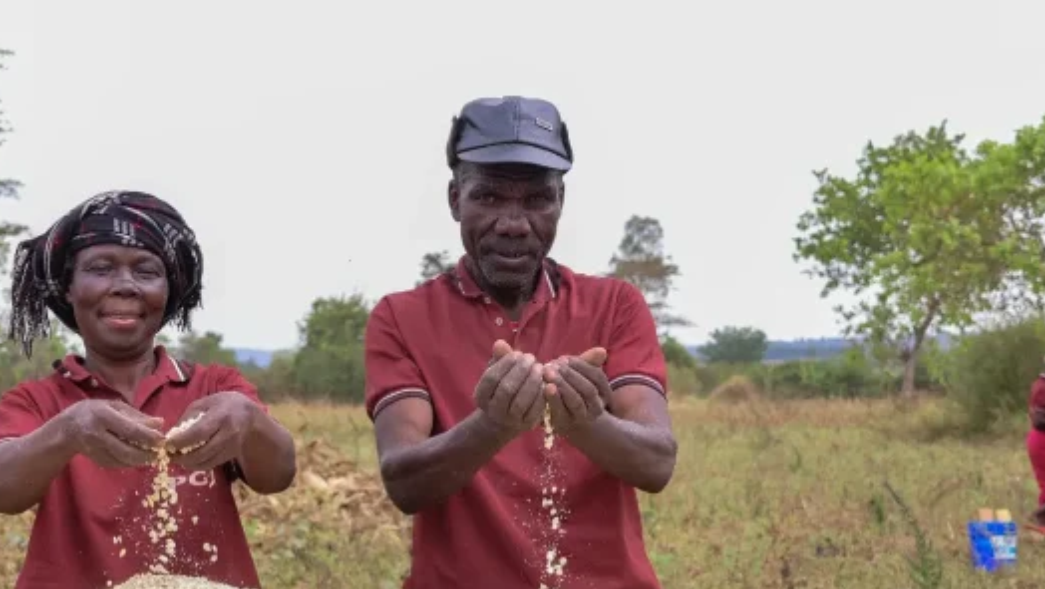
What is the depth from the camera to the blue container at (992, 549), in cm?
763.7
